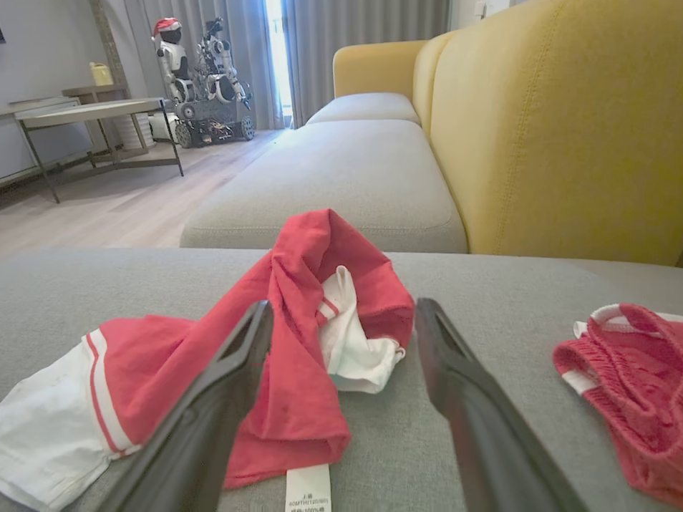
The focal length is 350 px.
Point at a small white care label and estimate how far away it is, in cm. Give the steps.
Position in the image: (307, 478)
Edges: (286, 488), (330, 488)
Size in pixels = 330 − 286 = 44 px
True size ≈ 2.6 cm
Depth = focal length × true size / size in pixels = 350 × 2.6 / 44 = 20.7 cm
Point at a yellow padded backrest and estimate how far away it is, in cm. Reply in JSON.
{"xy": [591, 87], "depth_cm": 43.5}
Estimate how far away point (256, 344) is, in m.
0.092
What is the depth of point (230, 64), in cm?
315.7
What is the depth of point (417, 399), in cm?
25.1
